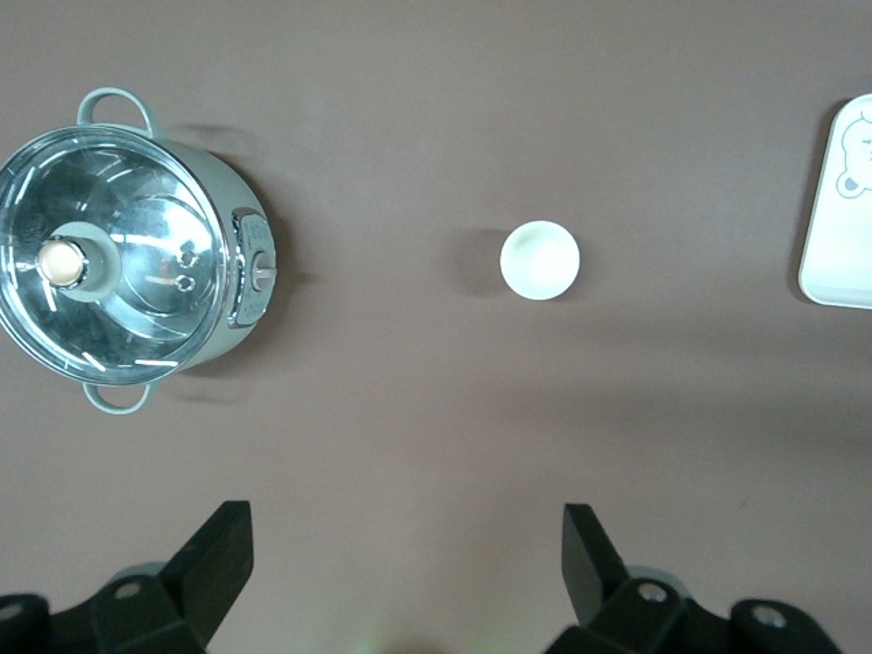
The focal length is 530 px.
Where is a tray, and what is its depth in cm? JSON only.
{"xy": [845, 205], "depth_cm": 57.1}
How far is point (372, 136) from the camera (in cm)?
58.8
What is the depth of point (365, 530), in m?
0.666
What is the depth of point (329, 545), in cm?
67.2
